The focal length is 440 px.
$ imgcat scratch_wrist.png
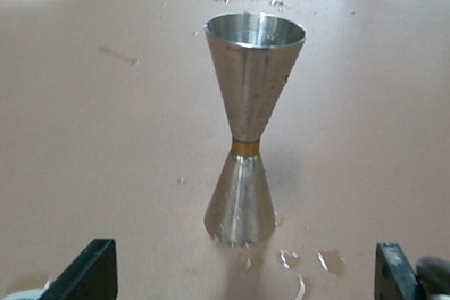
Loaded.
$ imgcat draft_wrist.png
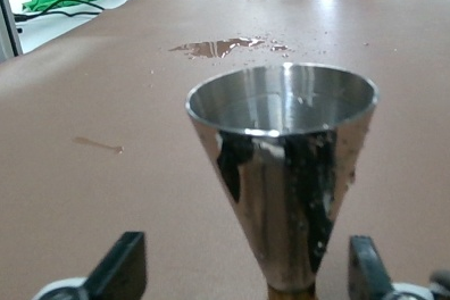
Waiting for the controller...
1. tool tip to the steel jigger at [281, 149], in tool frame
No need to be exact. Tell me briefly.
Approximately 1 cm right, 6 cm up and 7 cm back.
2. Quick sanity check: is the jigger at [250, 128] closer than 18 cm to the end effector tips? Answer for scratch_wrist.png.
yes
